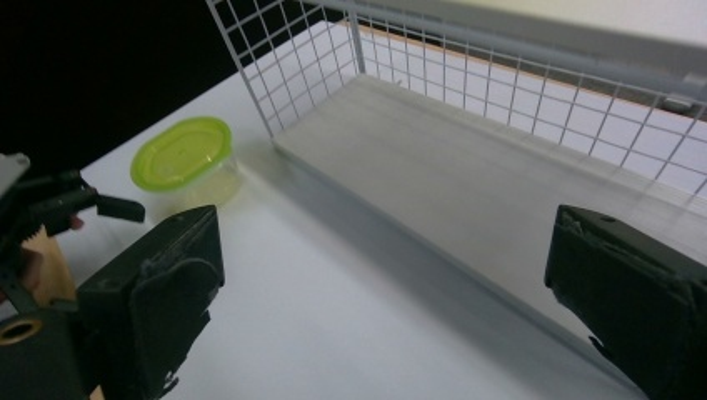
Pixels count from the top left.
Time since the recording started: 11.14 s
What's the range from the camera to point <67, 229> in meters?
Around 0.309 metres.
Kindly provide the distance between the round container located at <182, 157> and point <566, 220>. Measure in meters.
Around 0.348 metres.
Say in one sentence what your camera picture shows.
A clear container with a green lid sits on a white surface beside a white shelf with wire mesh sides, with dark gripper jaws in the foreground.
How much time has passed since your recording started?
11.14 seconds
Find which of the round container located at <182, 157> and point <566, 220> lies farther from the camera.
The round container located at <182, 157>.
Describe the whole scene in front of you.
Two dark gripper jaws are spread apart over a white tabletop. Beyond them is an empty-looking white shelf with wire mesh along its sides, and a clear container with a green lid stands to its left. Another dark mechanical part is visible at the left edge, and the background at the upper left is black.
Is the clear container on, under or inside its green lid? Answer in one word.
Under
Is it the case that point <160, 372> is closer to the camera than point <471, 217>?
Yes.
